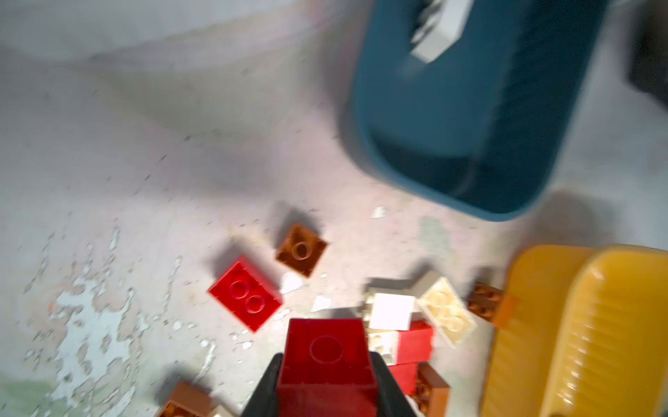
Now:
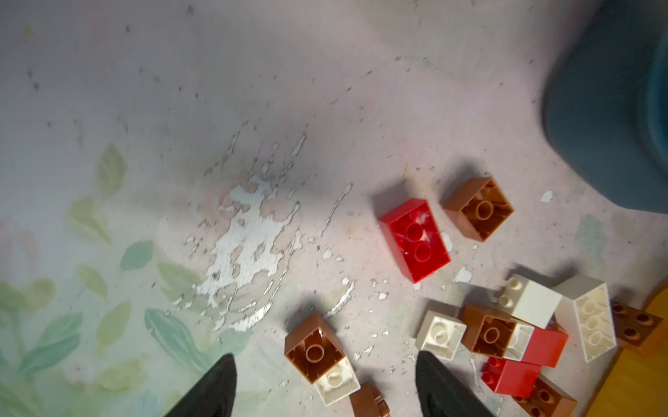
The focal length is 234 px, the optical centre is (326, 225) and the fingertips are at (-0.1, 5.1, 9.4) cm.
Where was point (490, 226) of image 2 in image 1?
[311, 263]
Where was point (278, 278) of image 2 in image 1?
[134, 361]
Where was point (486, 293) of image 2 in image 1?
[350, 311]
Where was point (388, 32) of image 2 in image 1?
[170, 118]
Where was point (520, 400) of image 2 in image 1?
[412, 397]
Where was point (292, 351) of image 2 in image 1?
out of view
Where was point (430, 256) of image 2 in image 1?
[263, 305]
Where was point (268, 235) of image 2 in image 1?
[110, 326]
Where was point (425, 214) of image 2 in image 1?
[243, 271]
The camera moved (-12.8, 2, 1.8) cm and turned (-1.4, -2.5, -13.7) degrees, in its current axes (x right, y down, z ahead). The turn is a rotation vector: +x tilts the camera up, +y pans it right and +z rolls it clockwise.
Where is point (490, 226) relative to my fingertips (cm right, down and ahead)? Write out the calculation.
In image 1: (311, 263)
Lens distortion: small
Without the rotation = (311, 263) rotated by (1.4, 2.5, 13.7) degrees = (313, 254)
Disparity in x = 313 - 490 = -177 px
Pixels from centre = 313 - 326 = -13 px
Depth = (focal length * move right - pixels from centre * move ahead) / disparity = (234 * (-12.8) - (-13) * 1.8) / (-177) = (-2995.2 - (-23.4)) / (-177) = -2971.8 / (-177) = 16.8 cm
Right of the camera = (x - centre x) * depth / focal length = (490 - 326) * 16.8 / 234 = 11.8 cm
Down from the camera = (y - centre y) * depth / focal length = (226 - 225) * 16.8 / 234 = 0.1 cm
From the fingertips = (right, down, depth) - fingertips = (11.8, 0.1, 16.8) - (-0.1, 5.1, 9.4) = (11.9, -5.0, 7.4) cm
Is that point where the fingertips would close? no
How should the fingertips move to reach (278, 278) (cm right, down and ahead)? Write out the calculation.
In image 1: (134, 361)
Lens distortion: small
Without the rotation = (134, 361) rotated by (1.4, 2.5, 13.7) degrees = (128, 303)
Disparity in x = 128 - 278 = -150 px
Pixels from centre = 128 - 326 = -198 px
Depth = (focal length * move right - pixels from centre * move ahead) / disparity = (234 * (-12.8) - (-198) * 1.8) / (-150) = (-2995.2 - (-356.4)) / (-150) = -2638.8 / (-150) = 17.6 cm
Right of the camera ~ -3.6 cm
Down from the camera ~ 3.7 cm
From the fingertips = (right, down, depth) - fingertips = (-3.6, 3.7, 17.6) - (-0.1, 5.1, 9.4) = (-3.5, -1.4, 8.2) cm
Is that point where the fingertips would close? no
